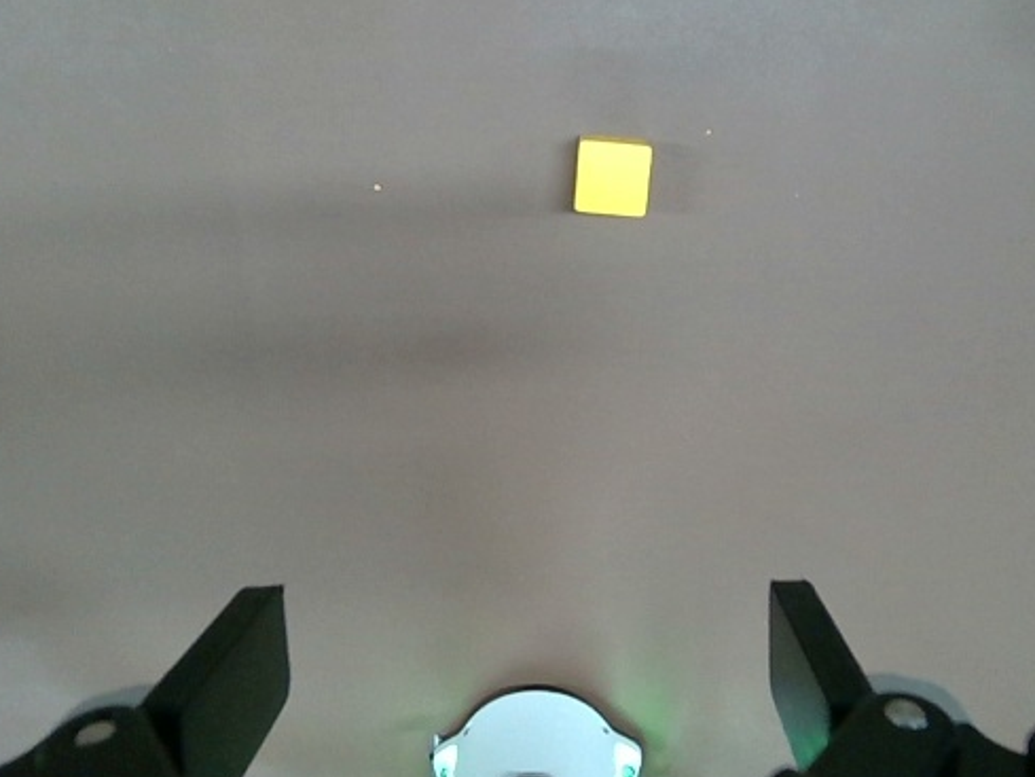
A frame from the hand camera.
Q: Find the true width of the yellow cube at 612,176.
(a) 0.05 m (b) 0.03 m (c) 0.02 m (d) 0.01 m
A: (a) 0.05 m
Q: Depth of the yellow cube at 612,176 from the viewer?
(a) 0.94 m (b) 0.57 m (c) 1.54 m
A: (b) 0.57 m
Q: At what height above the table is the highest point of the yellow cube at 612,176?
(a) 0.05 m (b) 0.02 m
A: (a) 0.05 m
